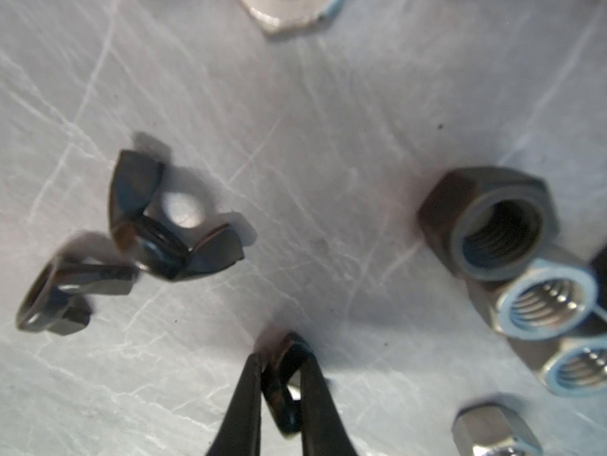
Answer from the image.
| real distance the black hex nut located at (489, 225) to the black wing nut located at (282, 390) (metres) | 0.07 |
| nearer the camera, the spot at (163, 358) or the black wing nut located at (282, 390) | black wing nut located at (282, 390) |
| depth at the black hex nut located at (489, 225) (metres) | 0.07 |
